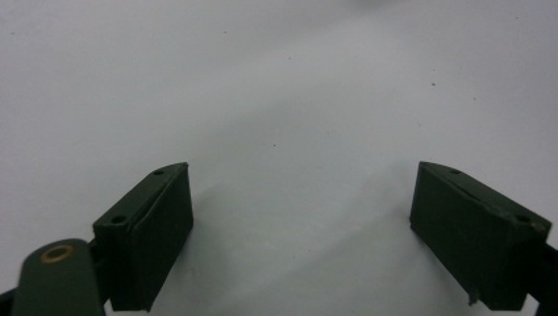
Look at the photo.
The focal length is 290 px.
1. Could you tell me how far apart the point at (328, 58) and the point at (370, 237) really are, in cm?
About 9.1 cm.
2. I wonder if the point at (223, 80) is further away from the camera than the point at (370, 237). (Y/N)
Y.
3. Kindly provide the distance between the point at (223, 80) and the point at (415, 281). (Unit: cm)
About 11.5 cm.
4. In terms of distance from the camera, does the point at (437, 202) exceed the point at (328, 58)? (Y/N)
N.
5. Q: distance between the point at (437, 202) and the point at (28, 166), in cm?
About 15.0 cm.
